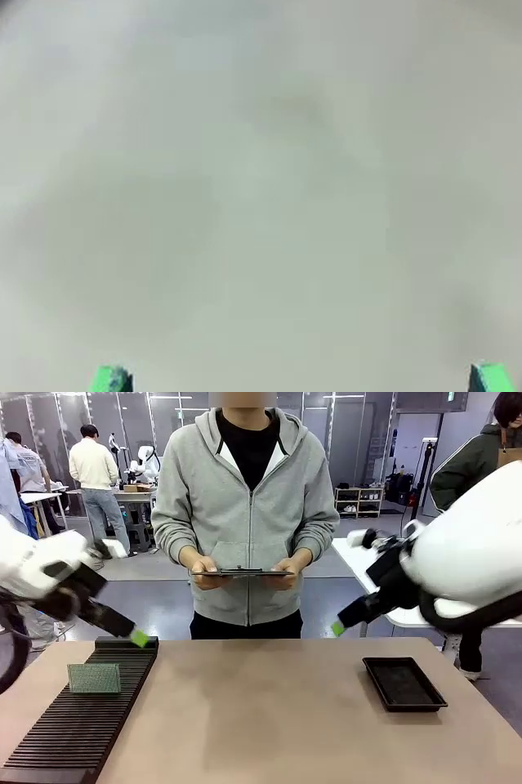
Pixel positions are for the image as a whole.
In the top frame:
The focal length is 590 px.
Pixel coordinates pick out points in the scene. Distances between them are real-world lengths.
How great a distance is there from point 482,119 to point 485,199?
6.5cm

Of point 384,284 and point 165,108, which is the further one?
point 165,108

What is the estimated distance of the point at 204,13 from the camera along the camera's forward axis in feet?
1.62

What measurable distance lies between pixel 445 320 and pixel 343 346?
73 millimetres

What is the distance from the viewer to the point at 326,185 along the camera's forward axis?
432 mm

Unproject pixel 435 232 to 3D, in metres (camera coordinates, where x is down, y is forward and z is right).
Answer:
(0.026, 0.409, 0.125)

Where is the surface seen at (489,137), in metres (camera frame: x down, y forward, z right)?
(-0.046, 0.423, 0.173)

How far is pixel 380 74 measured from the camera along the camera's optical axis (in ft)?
1.48

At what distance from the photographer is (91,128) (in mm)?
479

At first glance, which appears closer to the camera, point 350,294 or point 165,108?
point 350,294

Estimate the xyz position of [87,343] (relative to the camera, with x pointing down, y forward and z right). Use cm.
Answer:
(11.1, 42.6, -13.2)

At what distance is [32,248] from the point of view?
0.46 metres

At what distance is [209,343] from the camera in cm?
41.2

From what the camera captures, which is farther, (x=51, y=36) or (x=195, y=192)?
(x=51, y=36)

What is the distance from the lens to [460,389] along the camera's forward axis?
37.2 cm

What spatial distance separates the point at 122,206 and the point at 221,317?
0.12 m

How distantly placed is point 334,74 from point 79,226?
23.5 cm

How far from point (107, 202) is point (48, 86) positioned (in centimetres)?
13.1

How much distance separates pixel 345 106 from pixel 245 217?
0.12 metres

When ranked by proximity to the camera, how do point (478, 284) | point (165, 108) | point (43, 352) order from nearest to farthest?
point (478, 284)
point (43, 352)
point (165, 108)

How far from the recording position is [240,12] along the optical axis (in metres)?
0.49

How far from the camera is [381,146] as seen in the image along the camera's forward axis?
1.426 feet

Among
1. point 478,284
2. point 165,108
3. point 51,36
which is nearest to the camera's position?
point 478,284
